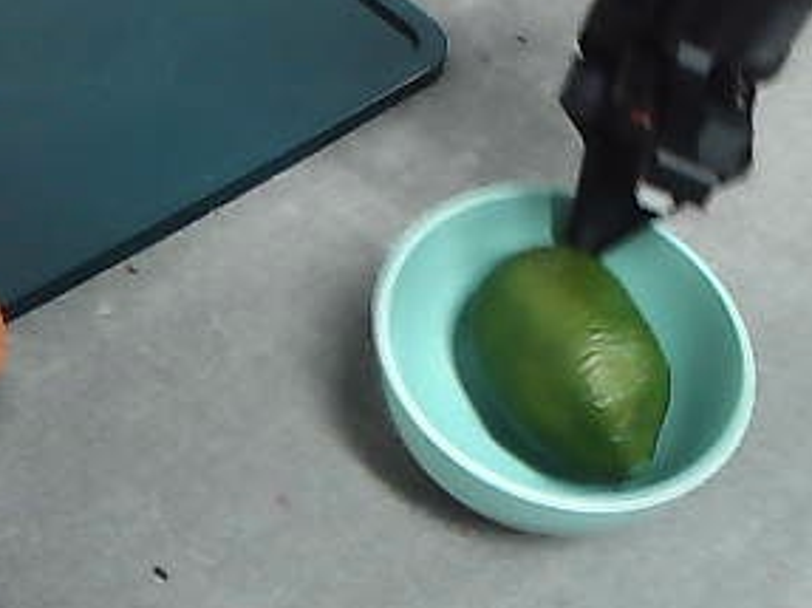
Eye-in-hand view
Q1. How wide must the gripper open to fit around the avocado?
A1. ~2.5 in.

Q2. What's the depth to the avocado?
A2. ~16.2 in.

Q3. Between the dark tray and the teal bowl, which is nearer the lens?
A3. The teal bowl.

